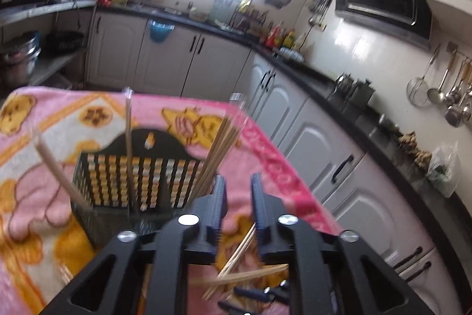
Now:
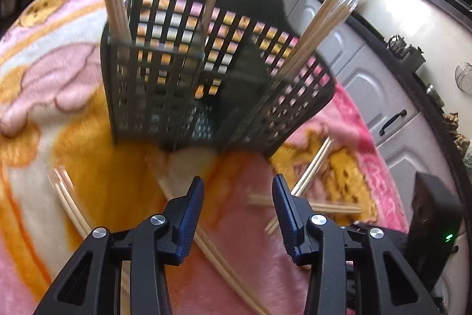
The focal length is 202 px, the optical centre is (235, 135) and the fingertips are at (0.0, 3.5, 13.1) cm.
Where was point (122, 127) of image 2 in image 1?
[96, 241]
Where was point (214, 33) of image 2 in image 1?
[140, 174]
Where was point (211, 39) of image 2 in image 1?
[140, 180]
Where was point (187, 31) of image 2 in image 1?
[122, 177]
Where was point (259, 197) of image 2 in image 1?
[196, 279]
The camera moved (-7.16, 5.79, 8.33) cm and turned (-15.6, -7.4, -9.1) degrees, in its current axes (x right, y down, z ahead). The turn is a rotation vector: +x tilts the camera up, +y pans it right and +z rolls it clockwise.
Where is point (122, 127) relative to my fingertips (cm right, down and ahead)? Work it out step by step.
Same point in image 1: (96, 241)
Lens distortion: too large to triangulate
Depth ≈ 15.2 cm
Right of the camera ≈ -9.6 cm
Down from the camera ≈ -0.6 cm
From the fingertips = (right, down, depth) - fingertips = (-9.6, -0.6, 15.2) - (0.0, 3.5, 13.1) = (-9.6, -4.1, 2.1) cm
Is that point where the fingertips would close? no
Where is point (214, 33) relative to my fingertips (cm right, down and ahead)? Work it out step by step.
Same point in image 1: (140, 174)
Lens distortion: too large to triangulate
Depth ≈ 16.6 cm
Right of the camera ≈ -1.9 cm
Down from the camera ≈ -9.2 cm
From the fingertips = (right, down, depth) - fingertips = (-1.9, -9.2, 16.6) - (0.0, 3.5, 13.1) = (-1.9, -12.7, 3.5) cm
Is that point where the fingertips would close? no
